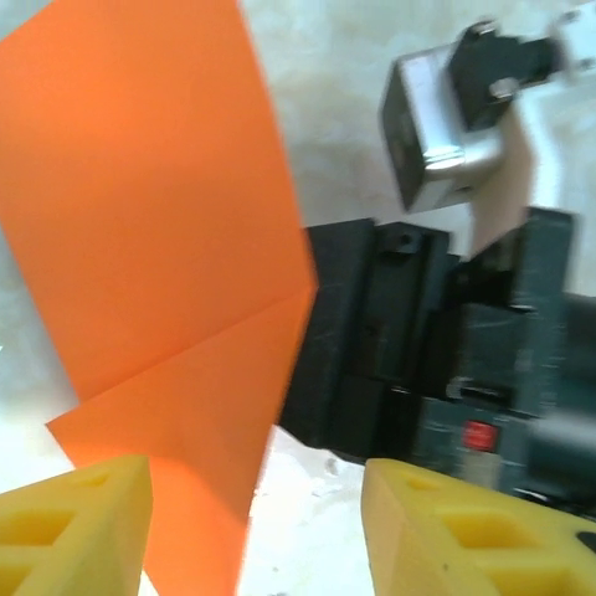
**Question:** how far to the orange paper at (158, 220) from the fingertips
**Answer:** around 2.6in

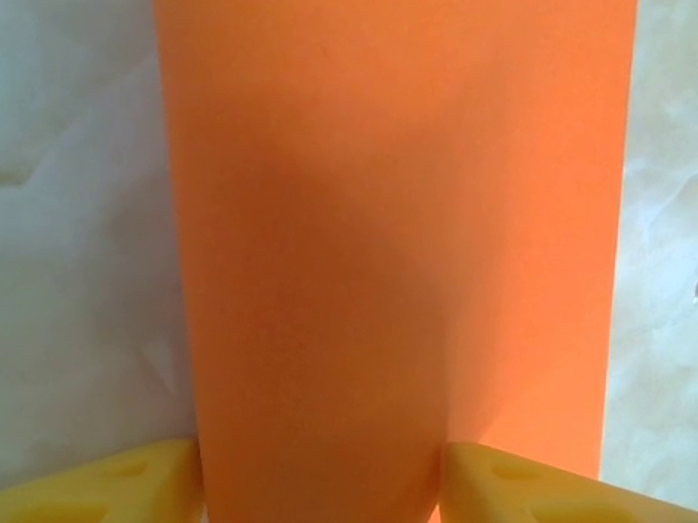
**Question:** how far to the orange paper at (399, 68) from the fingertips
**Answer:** around 2.4in

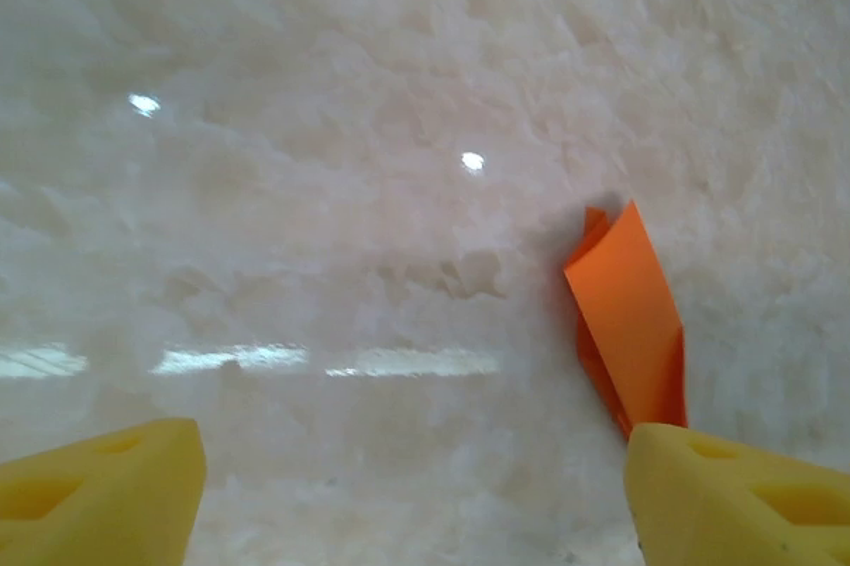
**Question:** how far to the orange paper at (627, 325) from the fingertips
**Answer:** around 11.0in

